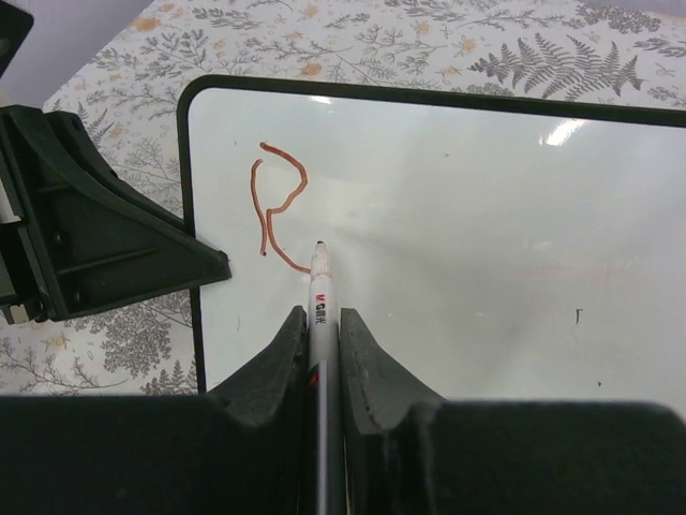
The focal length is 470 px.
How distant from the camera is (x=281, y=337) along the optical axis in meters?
0.113

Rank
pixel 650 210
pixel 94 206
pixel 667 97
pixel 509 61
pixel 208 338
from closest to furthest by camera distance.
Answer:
1. pixel 650 210
2. pixel 94 206
3. pixel 208 338
4. pixel 667 97
5. pixel 509 61

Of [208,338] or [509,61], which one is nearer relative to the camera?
[208,338]

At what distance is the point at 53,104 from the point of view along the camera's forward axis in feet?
1.709

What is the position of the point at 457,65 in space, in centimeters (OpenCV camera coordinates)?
(11.6, -19.5, 47.5)

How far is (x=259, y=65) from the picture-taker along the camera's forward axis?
0.512 metres

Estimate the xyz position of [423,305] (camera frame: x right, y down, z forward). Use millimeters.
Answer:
(36, 22, 210)

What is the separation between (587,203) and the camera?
0.177 metres

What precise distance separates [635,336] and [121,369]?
0.331 m

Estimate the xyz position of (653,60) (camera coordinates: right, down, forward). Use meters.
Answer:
(0.296, -0.187, 0.448)

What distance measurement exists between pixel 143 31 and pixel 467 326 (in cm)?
57.2

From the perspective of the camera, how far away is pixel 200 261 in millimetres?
236

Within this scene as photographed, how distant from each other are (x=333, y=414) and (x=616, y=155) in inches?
5.58

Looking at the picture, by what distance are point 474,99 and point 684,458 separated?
0.546 feet

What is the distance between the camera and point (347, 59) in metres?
0.500

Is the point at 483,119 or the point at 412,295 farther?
the point at 412,295

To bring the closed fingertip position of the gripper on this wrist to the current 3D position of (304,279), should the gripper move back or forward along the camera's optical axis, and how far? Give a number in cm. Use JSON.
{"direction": "forward", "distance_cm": 7.8}

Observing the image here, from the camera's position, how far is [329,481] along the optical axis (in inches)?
3.44

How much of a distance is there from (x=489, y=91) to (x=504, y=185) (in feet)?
1.010

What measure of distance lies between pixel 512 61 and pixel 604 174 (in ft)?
1.140

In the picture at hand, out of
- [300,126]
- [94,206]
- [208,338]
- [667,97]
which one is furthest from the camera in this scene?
[667,97]

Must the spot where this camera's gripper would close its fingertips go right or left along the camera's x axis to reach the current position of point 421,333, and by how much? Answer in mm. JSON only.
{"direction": "right", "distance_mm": 42}

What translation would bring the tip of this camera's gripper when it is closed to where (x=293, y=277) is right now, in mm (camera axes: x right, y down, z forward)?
(-19, -10, 79)

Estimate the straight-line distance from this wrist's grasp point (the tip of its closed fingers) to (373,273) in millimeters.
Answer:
67

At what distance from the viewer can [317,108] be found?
0.196 meters

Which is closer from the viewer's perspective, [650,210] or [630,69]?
[650,210]

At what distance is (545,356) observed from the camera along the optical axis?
0.659ft
